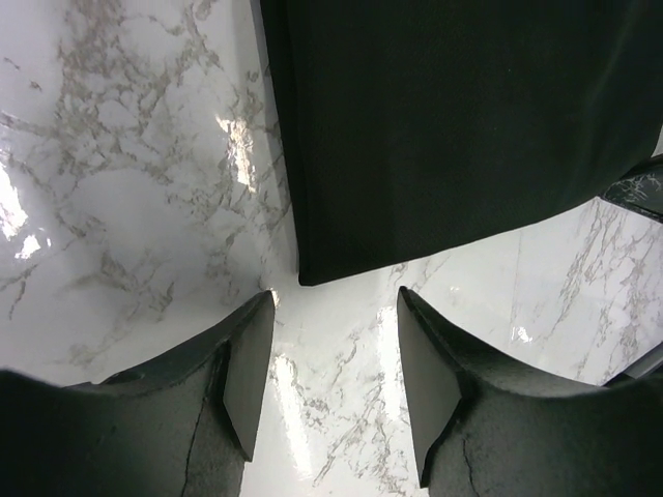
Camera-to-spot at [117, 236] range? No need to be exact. Estimated at 0.12 m.
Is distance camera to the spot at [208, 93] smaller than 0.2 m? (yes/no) Yes.
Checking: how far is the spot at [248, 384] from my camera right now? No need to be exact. Depth: 0.11 m.
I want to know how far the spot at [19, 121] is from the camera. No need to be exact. The camera is 0.10 m from the spot at [19, 121].
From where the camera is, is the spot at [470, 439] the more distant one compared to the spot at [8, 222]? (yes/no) No.
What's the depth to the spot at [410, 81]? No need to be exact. The camera is 0.14 m from the spot at [410, 81].
